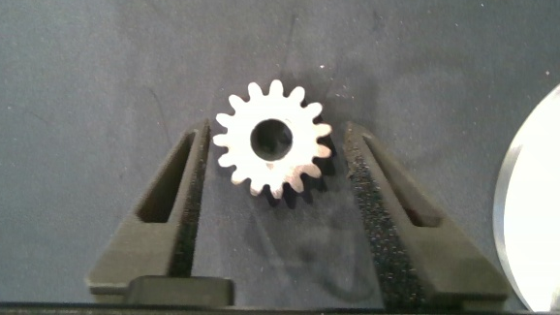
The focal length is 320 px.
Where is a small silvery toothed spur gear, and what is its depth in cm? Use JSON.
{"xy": [274, 141], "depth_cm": 13.6}
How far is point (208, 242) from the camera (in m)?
0.15
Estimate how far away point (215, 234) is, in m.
0.14
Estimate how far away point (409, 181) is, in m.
0.09
